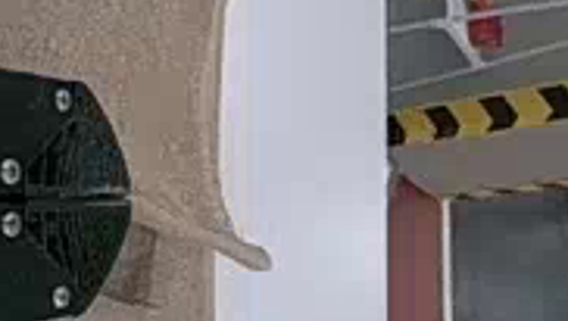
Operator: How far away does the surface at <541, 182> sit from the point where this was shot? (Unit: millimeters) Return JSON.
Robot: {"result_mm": 2649}
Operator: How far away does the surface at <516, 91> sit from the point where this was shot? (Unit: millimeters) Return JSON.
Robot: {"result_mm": 2074}
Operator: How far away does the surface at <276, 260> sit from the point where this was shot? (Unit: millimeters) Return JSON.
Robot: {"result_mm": 381}
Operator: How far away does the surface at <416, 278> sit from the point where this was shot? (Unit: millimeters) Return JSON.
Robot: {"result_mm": 2783}
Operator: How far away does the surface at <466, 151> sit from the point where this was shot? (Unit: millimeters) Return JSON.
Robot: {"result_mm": 2383}
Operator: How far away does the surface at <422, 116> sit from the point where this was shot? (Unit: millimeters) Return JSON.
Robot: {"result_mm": 2255}
